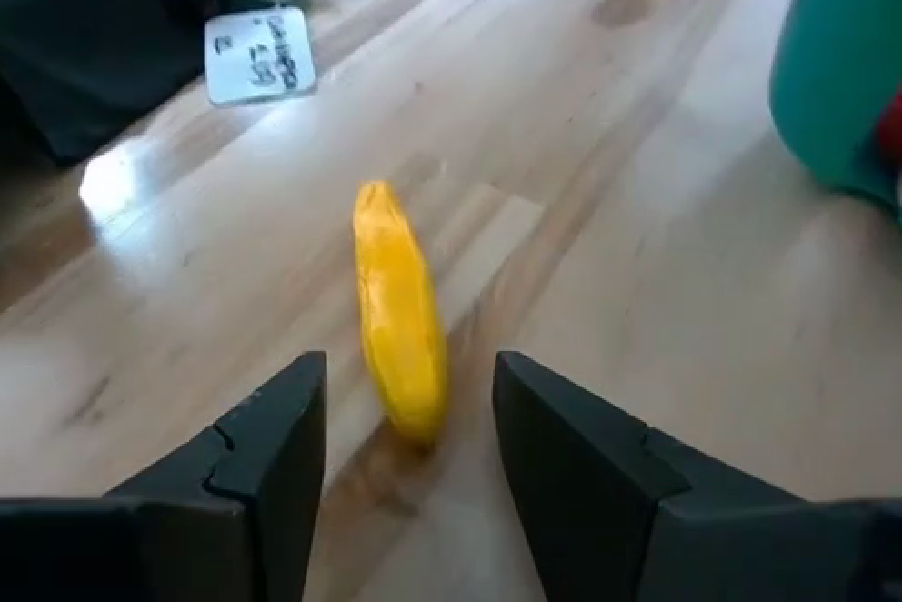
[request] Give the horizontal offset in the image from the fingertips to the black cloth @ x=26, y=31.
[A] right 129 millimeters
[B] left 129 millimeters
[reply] B
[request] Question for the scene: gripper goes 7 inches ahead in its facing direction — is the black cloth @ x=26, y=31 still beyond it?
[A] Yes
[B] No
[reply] B
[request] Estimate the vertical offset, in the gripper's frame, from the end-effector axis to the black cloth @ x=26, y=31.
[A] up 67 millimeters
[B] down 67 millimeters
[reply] A
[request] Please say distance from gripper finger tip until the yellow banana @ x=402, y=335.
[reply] 9 millimeters
